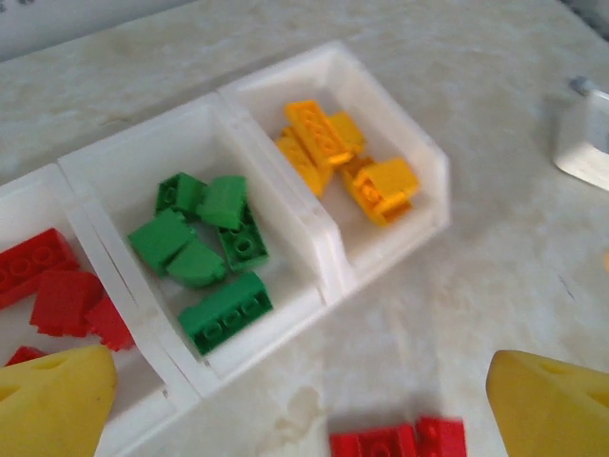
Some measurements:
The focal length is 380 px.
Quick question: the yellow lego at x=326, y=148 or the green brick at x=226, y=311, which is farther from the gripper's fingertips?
The yellow lego.
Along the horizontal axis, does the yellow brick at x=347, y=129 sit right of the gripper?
Yes.
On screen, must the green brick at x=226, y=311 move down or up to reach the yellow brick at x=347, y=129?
Up.
